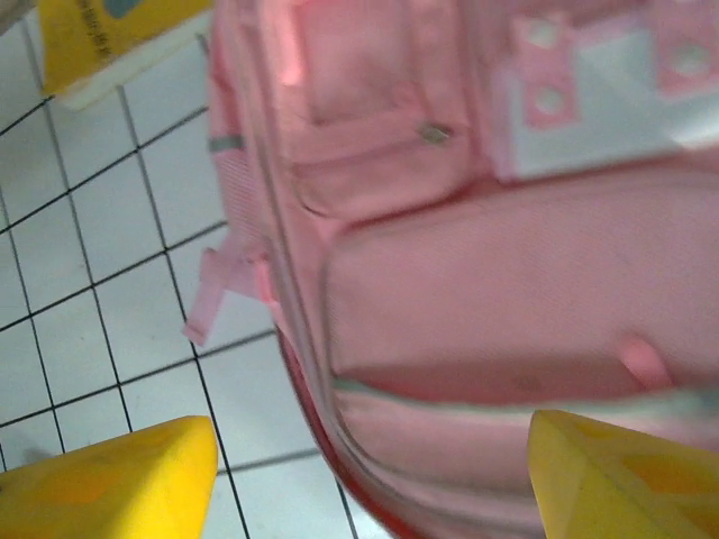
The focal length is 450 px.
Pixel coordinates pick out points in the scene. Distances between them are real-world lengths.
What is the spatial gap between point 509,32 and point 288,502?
1.190 feet

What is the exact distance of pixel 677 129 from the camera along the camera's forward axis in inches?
8.03

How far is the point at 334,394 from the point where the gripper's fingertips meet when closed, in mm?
187

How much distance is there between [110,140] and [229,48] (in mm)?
201

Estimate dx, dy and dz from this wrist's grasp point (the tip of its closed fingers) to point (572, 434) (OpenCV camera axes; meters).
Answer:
(0.035, -0.006, -0.016)

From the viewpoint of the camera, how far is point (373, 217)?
267mm

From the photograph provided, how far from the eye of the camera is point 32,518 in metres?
0.058

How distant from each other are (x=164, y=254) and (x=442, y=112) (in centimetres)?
27.8

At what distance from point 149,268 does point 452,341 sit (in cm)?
29.4

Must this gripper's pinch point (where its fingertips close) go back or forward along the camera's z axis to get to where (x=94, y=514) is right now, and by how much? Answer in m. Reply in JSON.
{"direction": "back", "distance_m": 0.035}

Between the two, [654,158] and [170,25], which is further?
[170,25]

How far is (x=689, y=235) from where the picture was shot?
0.200 m

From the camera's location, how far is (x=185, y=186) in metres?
0.388

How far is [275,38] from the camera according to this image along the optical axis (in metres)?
0.266

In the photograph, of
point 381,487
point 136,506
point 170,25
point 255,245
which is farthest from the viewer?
point 170,25

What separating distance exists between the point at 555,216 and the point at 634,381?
0.286ft

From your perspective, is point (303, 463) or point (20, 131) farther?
point (20, 131)

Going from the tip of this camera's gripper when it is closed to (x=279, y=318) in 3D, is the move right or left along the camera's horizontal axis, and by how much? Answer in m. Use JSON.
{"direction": "left", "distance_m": 0.059}

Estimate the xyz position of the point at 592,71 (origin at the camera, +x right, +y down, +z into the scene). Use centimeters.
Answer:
(11.5, -10.0, 21.6)

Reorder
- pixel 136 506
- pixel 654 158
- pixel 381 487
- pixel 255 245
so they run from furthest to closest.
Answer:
pixel 255 245
pixel 381 487
pixel 654 158
pixel 136 506

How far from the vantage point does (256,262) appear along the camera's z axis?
0.320 m

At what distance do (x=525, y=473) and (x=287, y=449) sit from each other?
198 millimetres

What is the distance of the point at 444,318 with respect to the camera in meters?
0.248

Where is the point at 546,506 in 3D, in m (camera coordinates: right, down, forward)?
(0.037, 0.045, 0.086)

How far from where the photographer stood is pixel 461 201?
248 millimetres

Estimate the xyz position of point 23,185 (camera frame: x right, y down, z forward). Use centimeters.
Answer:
(-35.8, -9.4, 46.7)

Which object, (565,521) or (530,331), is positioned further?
(530,331)
